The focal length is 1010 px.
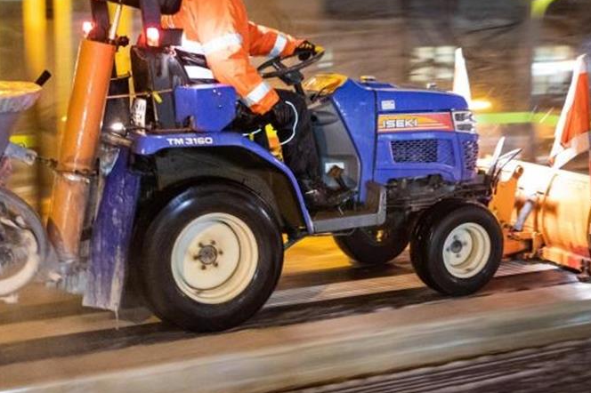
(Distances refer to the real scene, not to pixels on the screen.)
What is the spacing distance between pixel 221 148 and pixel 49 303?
1.59 metres

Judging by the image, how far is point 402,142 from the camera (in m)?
6.31

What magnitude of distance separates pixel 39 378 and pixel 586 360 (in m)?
2.99

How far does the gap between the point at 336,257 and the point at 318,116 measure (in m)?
1.68

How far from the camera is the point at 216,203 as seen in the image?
5.51 m

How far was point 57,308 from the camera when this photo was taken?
620cm

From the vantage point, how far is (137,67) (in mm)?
5712

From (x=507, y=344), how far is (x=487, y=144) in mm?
5619

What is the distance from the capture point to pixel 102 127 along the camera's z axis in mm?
5632

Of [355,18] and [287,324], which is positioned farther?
[355,18]

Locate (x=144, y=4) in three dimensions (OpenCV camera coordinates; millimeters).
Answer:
(-811, -1035, 5380)

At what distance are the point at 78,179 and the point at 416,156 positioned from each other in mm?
2139

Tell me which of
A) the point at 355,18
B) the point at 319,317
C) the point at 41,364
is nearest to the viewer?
the point at 41,364

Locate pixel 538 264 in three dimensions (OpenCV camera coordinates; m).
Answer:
(1.75, 0.49, 7.31)

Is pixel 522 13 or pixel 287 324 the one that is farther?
pixel 522 13

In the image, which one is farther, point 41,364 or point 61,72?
point 61,72

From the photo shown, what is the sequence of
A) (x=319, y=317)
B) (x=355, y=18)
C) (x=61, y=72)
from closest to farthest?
(x=319, y=317) → (x=61, y=72) → (x=355, y=18)

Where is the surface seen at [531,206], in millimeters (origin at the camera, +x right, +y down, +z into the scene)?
(1677, 72, 7191)

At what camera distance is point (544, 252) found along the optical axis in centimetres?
717

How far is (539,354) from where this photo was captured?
19.3 ft

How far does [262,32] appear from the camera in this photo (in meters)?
6.24

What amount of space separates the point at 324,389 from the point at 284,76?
187cm

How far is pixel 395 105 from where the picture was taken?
20.6 ft
